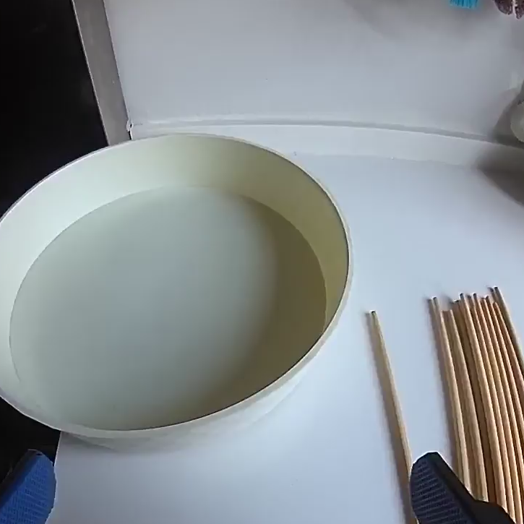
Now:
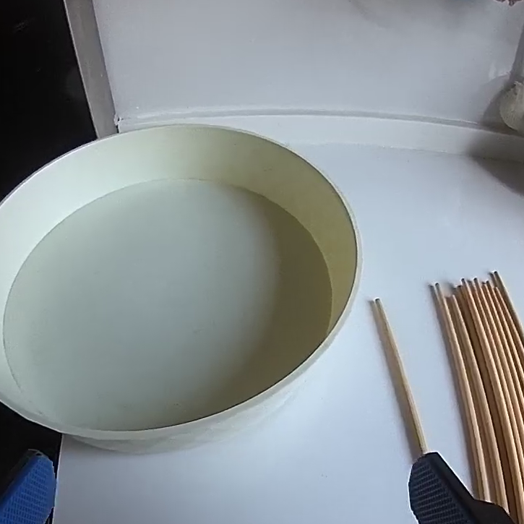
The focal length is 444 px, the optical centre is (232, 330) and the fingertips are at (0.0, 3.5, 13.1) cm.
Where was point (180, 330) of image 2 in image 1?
[177, 331]
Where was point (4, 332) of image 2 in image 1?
[10, 331]
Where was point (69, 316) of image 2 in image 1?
[72, 315]
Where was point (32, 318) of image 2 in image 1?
[38, 319]
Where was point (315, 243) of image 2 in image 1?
[312, 251]
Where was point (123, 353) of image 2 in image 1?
[122, 352]
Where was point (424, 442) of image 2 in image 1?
[408, 451]
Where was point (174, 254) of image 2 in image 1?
[175, 257]
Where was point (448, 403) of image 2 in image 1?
[436, 413]
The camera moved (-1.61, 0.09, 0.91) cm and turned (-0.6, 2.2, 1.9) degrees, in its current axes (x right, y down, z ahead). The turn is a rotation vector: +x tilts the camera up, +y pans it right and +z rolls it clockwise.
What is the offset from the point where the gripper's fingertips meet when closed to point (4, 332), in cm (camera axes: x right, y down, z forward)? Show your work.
Match in image 1: (10, 331)
Lens distortion: large, but it has little effect on this depth
Without the rotation = (10, 331) rotated by (0.6, -2.2, -1.9) degrees = (-12, 334)
Shift in x = -12 - 4 = -16 px
Pixels from centre = -12 - 232 = -244 px
Depth = (focal length * move right - pixels from centre * move ahead) / shift = (444 * (-1.61) - (-244) * 0.91) / (-16) = (-714.84 - (-222.04)) / (-16) = -492.8 / (-16) = 30.8 cm
Right of the camera: about -17.4 cm
Down from the camera: about 0.1 cm
Offset = (right, down, depth) - fingertips = (-17.4, 0.1, 30.8) - (0.0, 3.5, 13.1) = (-17.4, -3.4, 17.7) cm
Between the fingers? no
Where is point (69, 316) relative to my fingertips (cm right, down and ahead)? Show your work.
Match in image 1: (72, 315)
Lens distortion: small
Without the rotation = (72, 315) rotated by (0.6, -2.2, -1.9) degrees = (52, 316)
Shift in x = 52 - 69 = -17 px
Pixels from centre = 52 - 232 = -180 px
Depth = (focal length * move right - pixels from centre * move ahead) / shift = (444 * (-1.61) - (-180) * 0.91) / (-17) = (-714.84 - (-163.8)) / (-17) = -551.04 / (-17) = 32.4 cm
Right of the camera: about -12.5 cm
Down from the camera: about -1.1 cm
Offset = (right, down, depth) - fingertips = (-12.5, -1.1, 32.4) - (0.0, 3.5, 13.1) = (-12.5, -4.6, 19.3) cm
Between the fingers? no
